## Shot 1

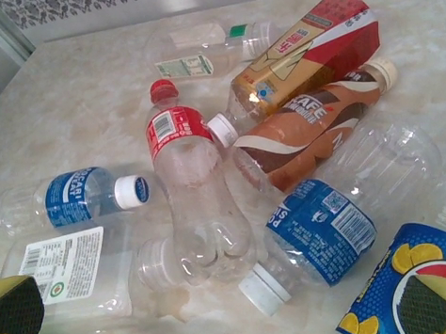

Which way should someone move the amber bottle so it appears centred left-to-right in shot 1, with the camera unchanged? left
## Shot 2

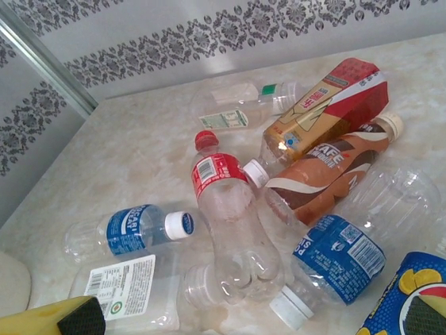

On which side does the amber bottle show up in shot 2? right
